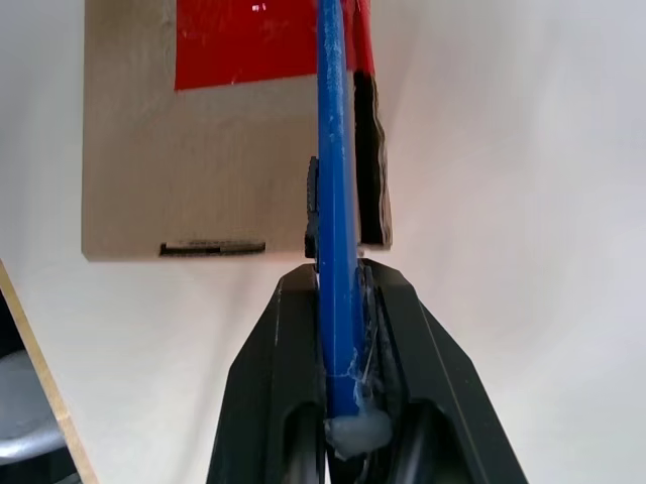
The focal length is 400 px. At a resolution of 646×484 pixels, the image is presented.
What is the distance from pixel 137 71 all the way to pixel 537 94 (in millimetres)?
167

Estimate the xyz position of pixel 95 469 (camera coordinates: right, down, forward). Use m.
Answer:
(-0.108, 0.113, 0.193)

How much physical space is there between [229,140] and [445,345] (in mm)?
88

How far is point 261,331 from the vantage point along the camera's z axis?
2.64 inches

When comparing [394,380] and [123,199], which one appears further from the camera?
[123,199]

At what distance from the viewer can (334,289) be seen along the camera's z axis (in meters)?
0.07

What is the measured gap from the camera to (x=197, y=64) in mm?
126

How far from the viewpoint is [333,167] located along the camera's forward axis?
0.07 m

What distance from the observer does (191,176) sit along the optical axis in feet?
0.40

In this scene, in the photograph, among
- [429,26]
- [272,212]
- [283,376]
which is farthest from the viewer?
[429,26]

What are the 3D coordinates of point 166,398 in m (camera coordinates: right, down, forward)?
(-0.073, 0.077, 0.193)

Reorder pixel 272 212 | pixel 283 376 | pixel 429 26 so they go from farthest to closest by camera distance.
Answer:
pixel 429 26
pixel 272 212
pixel 283 376

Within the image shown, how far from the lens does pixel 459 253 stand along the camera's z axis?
0.18 metres

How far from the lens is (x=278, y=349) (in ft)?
0.20

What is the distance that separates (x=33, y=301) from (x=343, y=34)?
208 millimetres

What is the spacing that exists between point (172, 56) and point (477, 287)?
15.2 cm

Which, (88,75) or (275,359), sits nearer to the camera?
(275,359)

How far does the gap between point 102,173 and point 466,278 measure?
0.15m

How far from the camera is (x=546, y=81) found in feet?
0.59

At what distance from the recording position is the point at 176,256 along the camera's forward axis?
0.402ft

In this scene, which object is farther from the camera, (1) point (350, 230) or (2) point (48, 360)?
(2) point (48, 360)

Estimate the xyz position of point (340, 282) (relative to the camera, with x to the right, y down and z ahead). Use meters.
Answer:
(0.004, 0.007, 0.067)

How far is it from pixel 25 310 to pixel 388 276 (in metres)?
0.21
